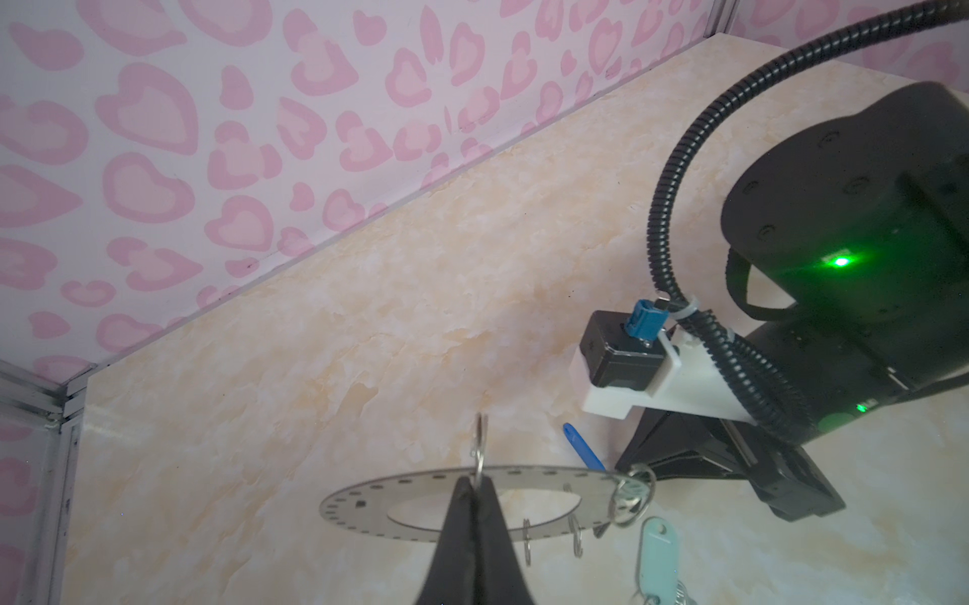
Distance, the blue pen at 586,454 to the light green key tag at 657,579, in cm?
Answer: 8.1
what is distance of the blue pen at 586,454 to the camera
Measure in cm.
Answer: 26.7
